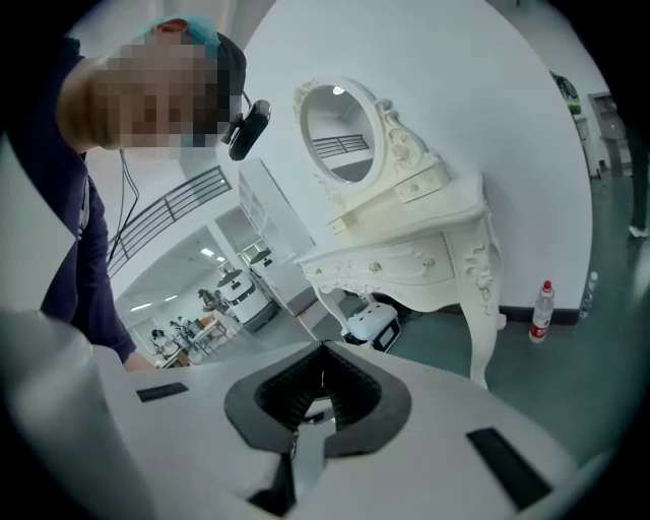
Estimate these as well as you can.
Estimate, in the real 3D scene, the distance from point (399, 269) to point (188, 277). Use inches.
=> 214.3
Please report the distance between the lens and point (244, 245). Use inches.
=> 149.8
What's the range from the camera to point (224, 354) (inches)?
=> 85.7
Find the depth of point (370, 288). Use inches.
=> 21.7
